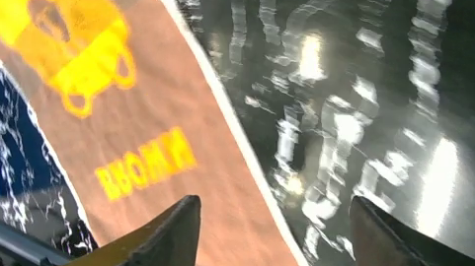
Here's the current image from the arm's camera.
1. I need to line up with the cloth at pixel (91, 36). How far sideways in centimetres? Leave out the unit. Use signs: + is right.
-17.0
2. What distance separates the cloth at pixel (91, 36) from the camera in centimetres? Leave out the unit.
35.4
